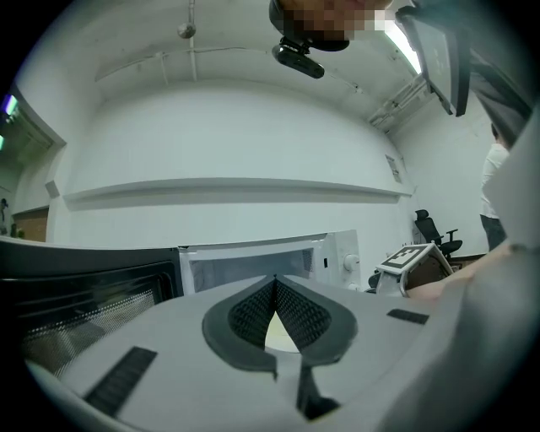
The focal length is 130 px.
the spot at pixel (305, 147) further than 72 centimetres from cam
Yep
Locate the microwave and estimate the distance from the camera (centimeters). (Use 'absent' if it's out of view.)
(253, 261), 51 centimetres
